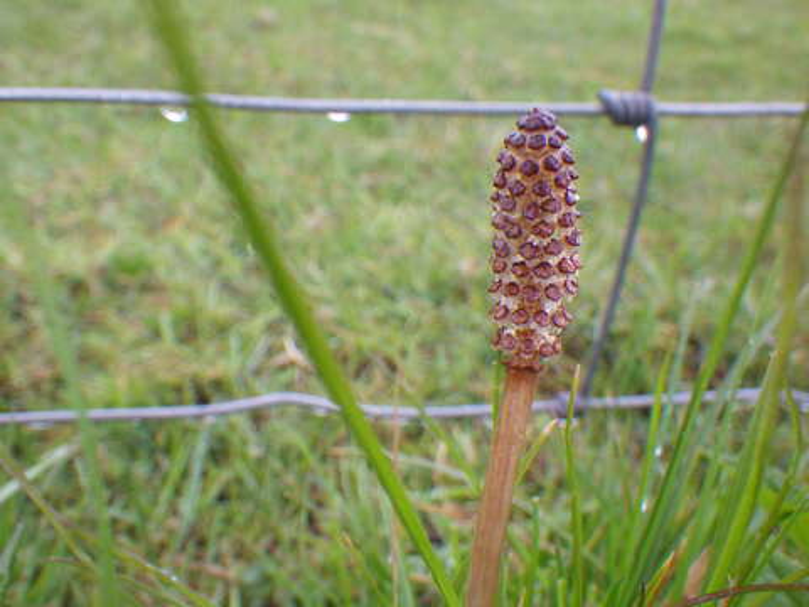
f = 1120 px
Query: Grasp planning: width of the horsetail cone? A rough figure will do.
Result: The width across the horsetail cone works out to 0.01 meters.
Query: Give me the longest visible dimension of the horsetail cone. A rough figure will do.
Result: The true length of the horsetail cone, not its pixel size, is 0.03 meters.
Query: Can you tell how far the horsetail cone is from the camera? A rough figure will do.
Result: By my estimate, the horsetail cone is 0.13 meters from the camera.
